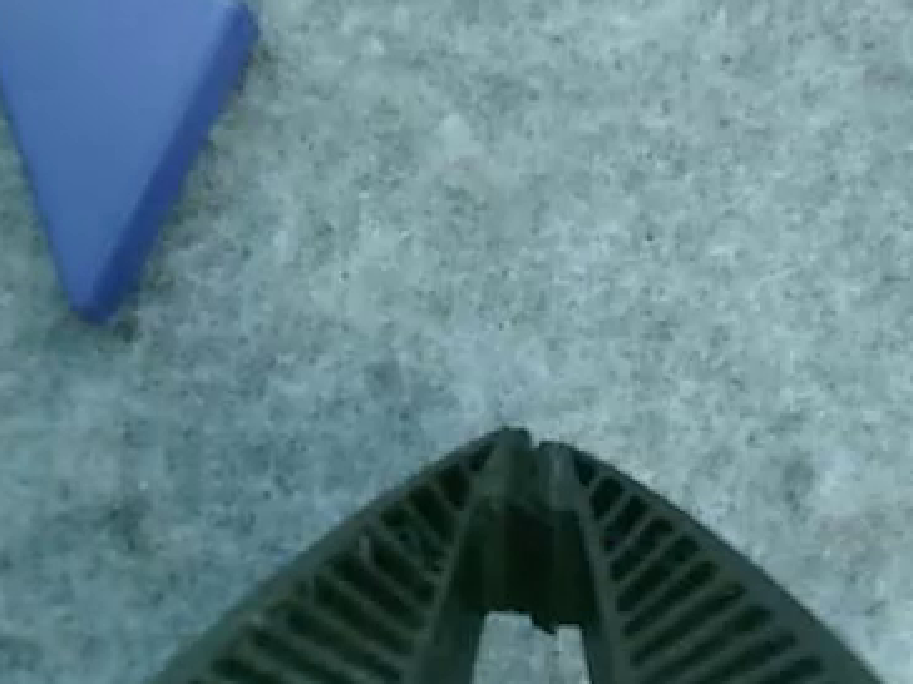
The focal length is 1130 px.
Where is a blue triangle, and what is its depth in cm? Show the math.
Position in the image: (119, 56)
Edges: (6, 114), (256, 31)
Size in pixels = √((256 - 6)² + (114 - 31)²) = 263 px
Real size ≈ 3.3 cm
Distance from the camera = focal length × real size / size in pixels = 1130 × 3.3 / 263 = 14.2 cm
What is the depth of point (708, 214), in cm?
15.1
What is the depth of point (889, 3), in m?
0.157
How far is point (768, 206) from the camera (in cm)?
15.1
